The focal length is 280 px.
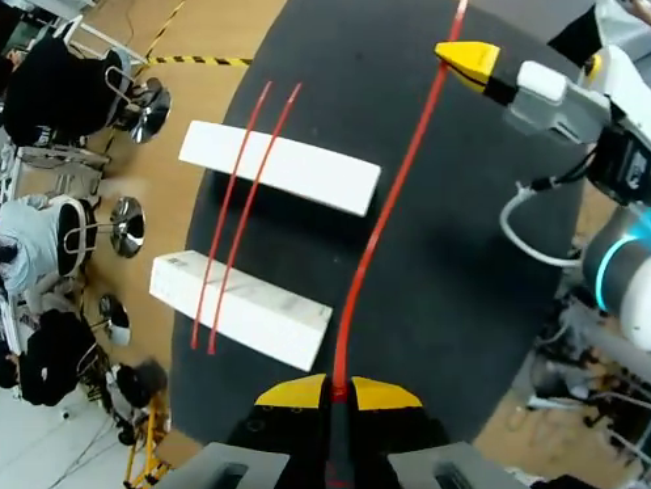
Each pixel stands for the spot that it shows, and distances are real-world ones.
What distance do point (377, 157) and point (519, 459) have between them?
221.1 cm

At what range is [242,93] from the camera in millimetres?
444

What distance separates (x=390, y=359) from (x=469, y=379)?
16.4 centimetres

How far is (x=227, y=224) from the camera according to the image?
0.464 metres

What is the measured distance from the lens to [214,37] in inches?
49.21

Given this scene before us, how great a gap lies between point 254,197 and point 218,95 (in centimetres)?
119.2

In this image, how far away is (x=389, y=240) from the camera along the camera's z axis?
429 millimetres

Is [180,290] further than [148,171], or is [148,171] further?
[148,171]

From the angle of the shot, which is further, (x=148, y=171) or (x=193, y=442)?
(x=148, y=171)

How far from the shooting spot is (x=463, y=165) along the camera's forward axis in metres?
0.403

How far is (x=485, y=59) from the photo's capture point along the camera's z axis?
0.438 feet

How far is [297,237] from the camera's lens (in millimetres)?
448

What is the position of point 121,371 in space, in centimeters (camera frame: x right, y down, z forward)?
(-126.8, 74.7, 122.2)

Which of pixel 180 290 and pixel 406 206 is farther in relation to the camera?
pixel 406 206

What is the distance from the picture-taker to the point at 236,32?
1229 millimetres

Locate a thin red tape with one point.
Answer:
(383,216)

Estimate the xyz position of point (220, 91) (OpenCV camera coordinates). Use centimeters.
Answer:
(-57.6, -83.2, 126.5)

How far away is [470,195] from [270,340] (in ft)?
1.238
